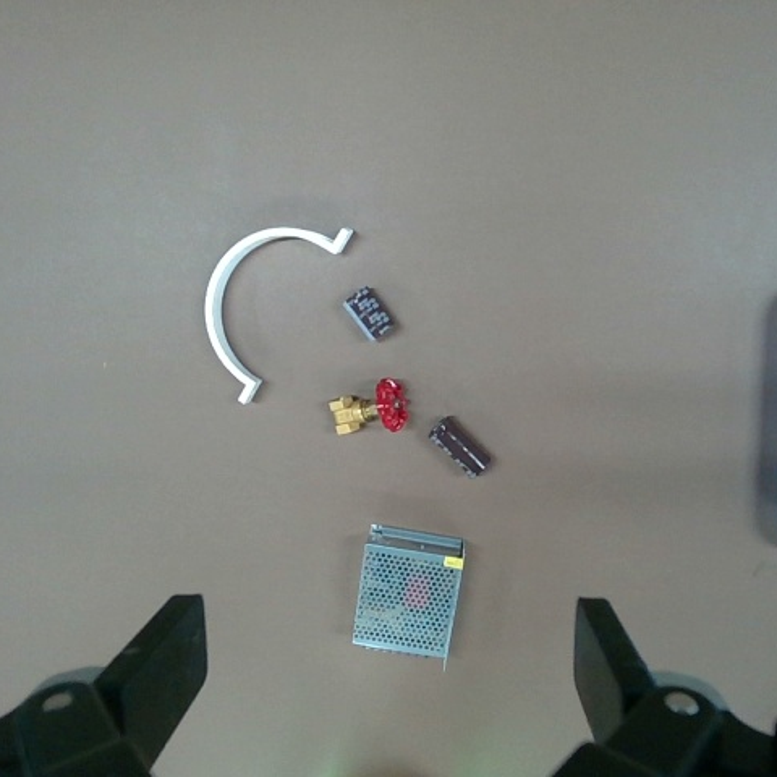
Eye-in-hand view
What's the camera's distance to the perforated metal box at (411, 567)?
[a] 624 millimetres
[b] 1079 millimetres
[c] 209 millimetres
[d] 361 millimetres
[a] 624 millimetres
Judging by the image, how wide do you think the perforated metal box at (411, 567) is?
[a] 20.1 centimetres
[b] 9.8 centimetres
[b] 9.8 centimetres
